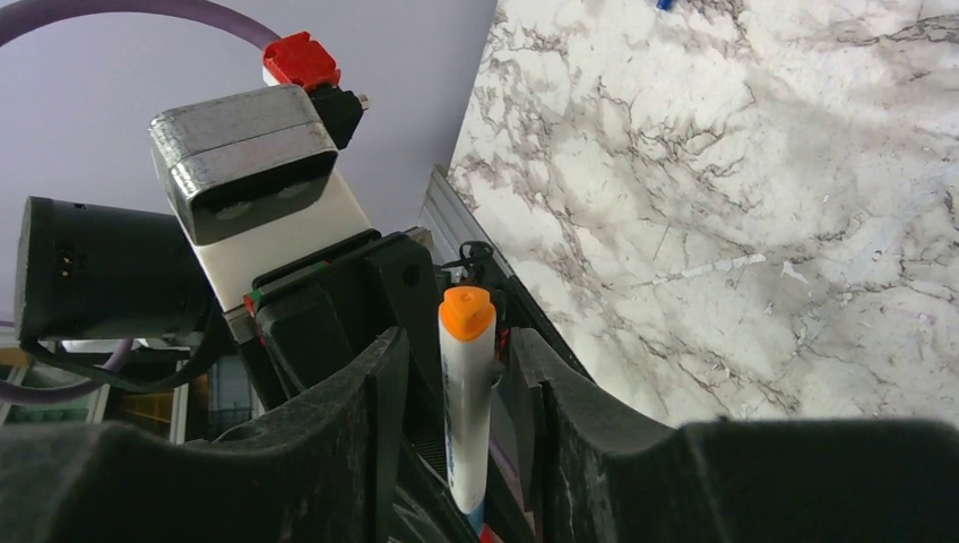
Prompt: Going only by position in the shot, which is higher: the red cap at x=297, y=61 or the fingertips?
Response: In the shot, the red cap at x=297, y=61 appears higher than the fingertips.

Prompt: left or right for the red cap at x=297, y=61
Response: That's left.

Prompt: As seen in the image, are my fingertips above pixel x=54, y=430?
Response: Yes.

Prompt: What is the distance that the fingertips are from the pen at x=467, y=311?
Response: That's about 1.7 in.

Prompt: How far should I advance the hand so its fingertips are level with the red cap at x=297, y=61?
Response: Close to 2.6 in.

